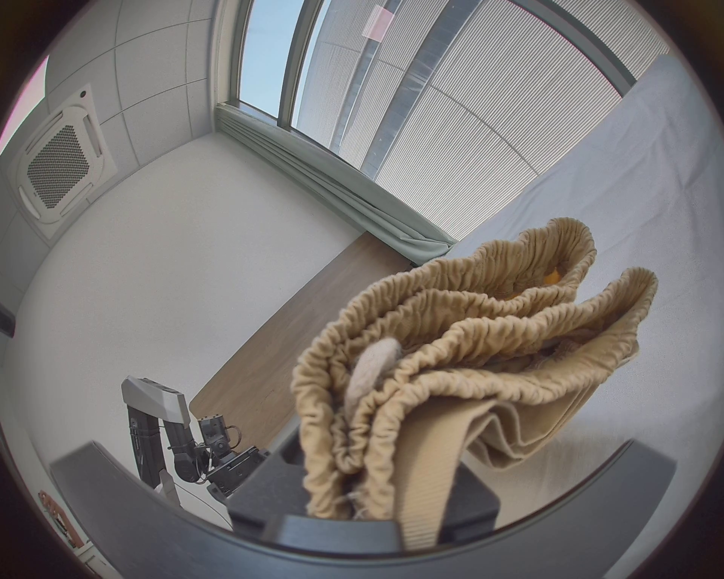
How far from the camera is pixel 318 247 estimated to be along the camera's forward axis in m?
1.227

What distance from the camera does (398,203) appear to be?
1095 millimetres

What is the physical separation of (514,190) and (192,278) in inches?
69.56

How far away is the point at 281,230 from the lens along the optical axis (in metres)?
1.192

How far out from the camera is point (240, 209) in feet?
3.780

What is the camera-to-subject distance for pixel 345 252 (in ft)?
4.023

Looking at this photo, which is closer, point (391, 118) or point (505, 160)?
point (505, 160)

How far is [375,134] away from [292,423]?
159.2cm

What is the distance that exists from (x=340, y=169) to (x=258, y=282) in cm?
85.3

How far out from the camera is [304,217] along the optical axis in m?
1.296

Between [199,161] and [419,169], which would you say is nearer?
[419,169]

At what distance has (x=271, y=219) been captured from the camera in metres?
1.200

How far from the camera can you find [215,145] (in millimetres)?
1332

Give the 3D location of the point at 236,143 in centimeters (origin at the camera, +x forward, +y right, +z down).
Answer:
(141.8, -120.0, -142.7)

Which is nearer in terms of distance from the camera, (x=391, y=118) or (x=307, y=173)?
(x=391, y=118)

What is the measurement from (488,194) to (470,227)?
222 millimetres

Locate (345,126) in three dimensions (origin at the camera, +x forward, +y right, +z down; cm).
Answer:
(104.2, -9.5, -106.5)

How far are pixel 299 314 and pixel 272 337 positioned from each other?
176mm

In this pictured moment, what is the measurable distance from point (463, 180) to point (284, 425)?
1.479m

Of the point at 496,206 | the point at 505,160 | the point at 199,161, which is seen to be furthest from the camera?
the point at 199,161

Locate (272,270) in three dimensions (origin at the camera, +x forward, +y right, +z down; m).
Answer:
(1.062, -0.504, -0.116)

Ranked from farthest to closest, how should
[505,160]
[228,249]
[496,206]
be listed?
[228,249]
[496,206]
[505,160]

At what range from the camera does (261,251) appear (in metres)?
1.087
